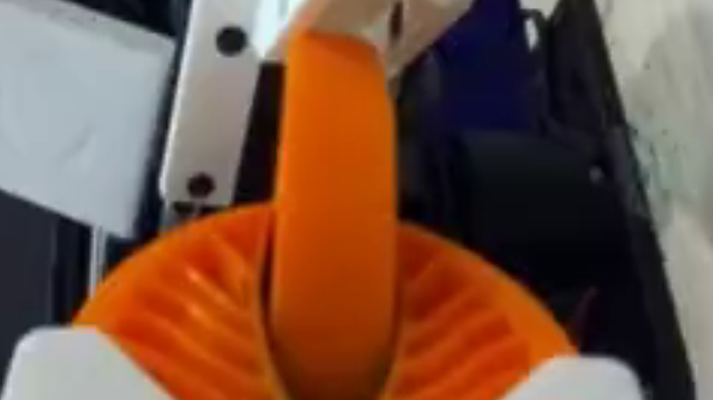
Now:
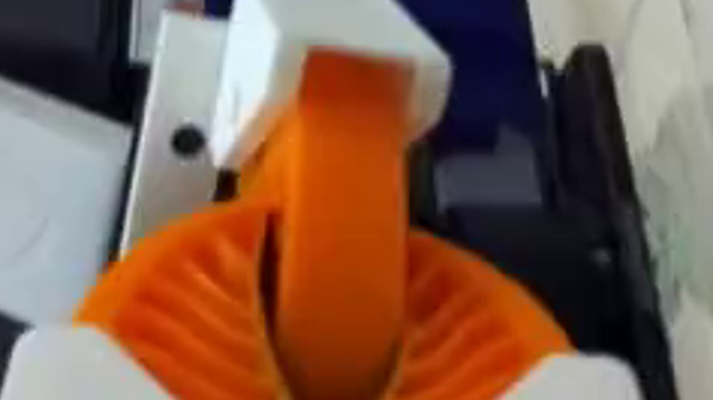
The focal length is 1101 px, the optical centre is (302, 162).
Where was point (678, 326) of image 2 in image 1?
[669, 231]
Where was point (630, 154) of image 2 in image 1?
[618, 84]
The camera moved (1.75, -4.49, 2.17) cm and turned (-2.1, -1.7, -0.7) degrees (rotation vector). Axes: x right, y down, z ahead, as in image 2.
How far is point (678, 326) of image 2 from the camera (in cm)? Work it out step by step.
Match in image 1: (669, 231)
Lens distortion: small
With the camera's turn undone = (669, 231) rotated by (2.1, 1.7, 0.7) degrees = (704, 196)
Shift in y = 196 - 326 = -130 px
Pixels from centre = 196 - 162 = 34 px
Depth = (focal length · move down - pixels from centre · move ahead) / shift = (1101 · (-4.49) - 34 · 2.17) / (-130) = (-4943.49 - 73.78) / (-130) = -5017.27 / (-130) = 38.6 cm
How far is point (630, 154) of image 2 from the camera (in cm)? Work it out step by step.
Match in image 1: (618, 84)
Lens distortion: small
With the camera's turn undone = (618, 84) rotated by (2.1, 1.7, 0.7) degrees = (656, 47)
Shift in y = 47 - 154 = -107 px
Pixels from centre = 47 - 162 = -115 px
Depth = (focal length · move down - pixels from centre · move ahead) / shift = (1101 · (-4.49) - (-115) · 2.17) / (-107) = (-4943.49 - (-249.55)) / (-107) = -4693.94 / (-107) = 43.9 cm
